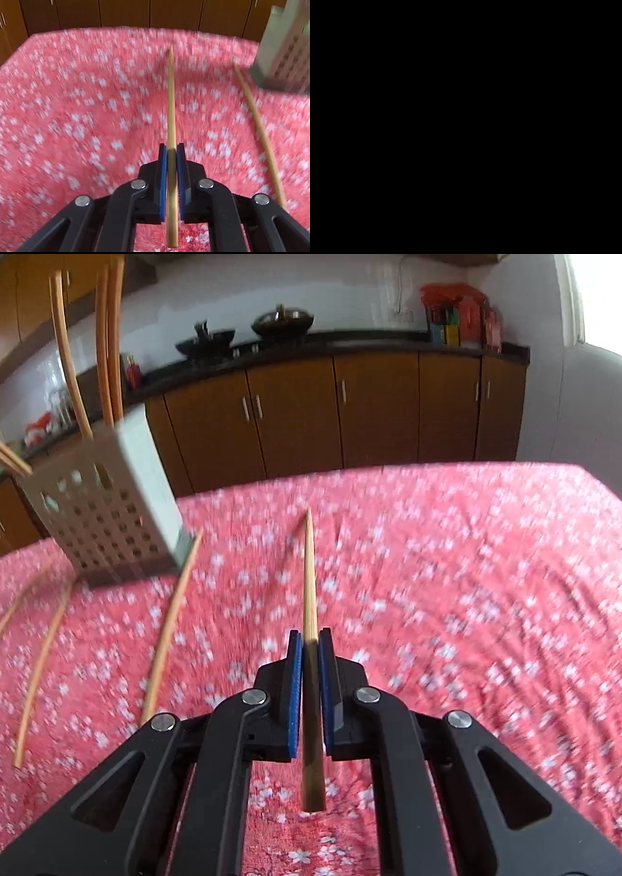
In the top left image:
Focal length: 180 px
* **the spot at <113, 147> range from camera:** 16.6 centimeters
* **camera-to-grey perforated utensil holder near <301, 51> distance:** 15.8 centimeters
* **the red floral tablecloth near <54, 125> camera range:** 17.7 centimeters
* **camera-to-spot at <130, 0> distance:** 103.0 centimeters
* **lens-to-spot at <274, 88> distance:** 21.4 centimeters
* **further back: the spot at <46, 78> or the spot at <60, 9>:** the spot at <60, 9>
